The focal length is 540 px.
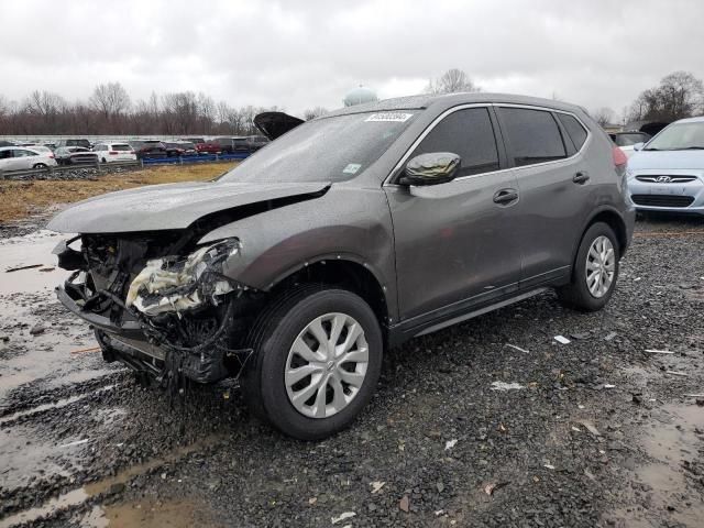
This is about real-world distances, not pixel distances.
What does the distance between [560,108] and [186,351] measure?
3.69 meters

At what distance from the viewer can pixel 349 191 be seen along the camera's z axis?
2.98 metres

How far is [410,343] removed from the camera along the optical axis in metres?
4.21

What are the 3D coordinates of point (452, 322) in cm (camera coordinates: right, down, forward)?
(65, 38, 349)

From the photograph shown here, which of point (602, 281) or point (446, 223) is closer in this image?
point (446, 223)

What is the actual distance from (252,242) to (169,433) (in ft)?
4.22

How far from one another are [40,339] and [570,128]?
487 centimetres

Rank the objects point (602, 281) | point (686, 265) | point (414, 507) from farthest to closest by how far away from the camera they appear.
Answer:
point (686, 265) → point (602, 281) → point (414, 507)

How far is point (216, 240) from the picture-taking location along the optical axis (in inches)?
98.9

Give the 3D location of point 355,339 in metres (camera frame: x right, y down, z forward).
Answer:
(0.02, 0.41, 2.92)

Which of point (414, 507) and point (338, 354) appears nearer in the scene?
point (414, 507)

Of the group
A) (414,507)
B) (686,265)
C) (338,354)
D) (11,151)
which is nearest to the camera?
(414,507)

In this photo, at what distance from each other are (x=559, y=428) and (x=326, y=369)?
1322 millimetres

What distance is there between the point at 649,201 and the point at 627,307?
4.77 m

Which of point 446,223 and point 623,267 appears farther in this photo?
point 623,267

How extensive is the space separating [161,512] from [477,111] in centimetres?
309

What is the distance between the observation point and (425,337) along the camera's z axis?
4.34m

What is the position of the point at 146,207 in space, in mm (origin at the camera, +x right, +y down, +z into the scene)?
(-1034, -286, 2723)

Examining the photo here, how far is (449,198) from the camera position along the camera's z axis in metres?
3.33

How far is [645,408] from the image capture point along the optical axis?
3.16 m

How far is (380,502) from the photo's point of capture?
241cm

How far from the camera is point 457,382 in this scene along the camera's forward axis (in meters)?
3.55

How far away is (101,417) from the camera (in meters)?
3.27
